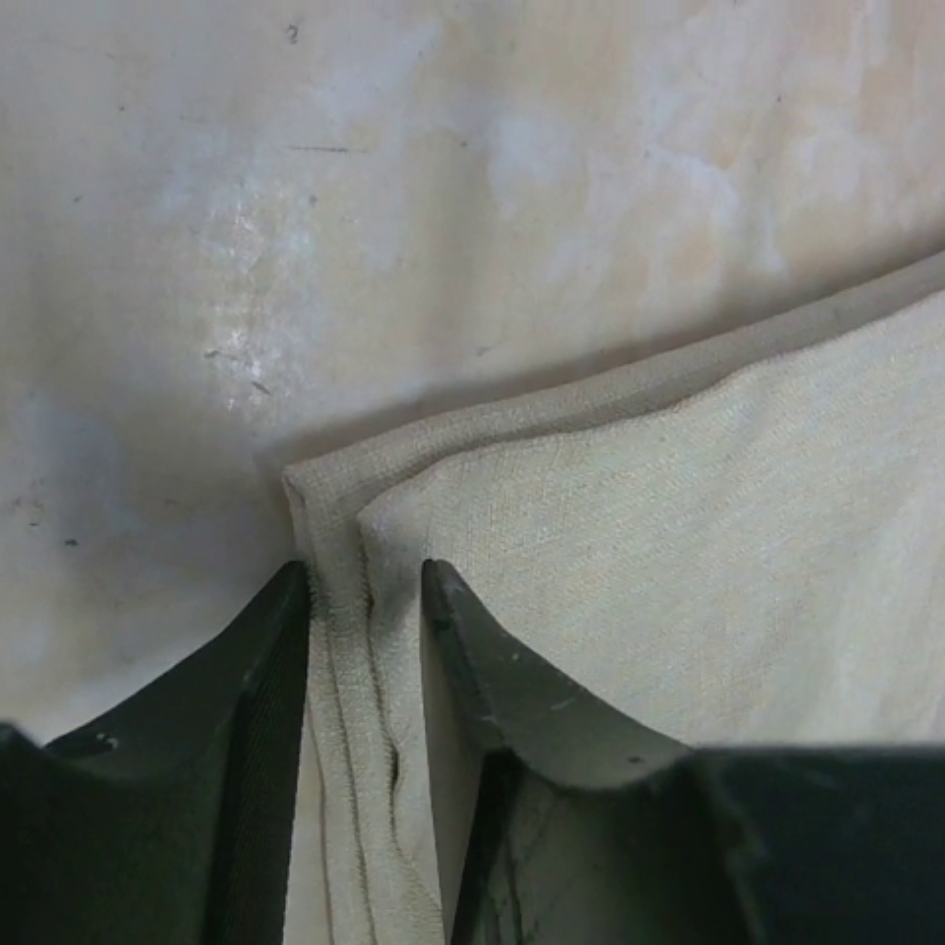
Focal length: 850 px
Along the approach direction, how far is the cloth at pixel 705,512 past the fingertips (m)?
0.042
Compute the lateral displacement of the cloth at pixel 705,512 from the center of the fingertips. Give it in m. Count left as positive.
-0.082
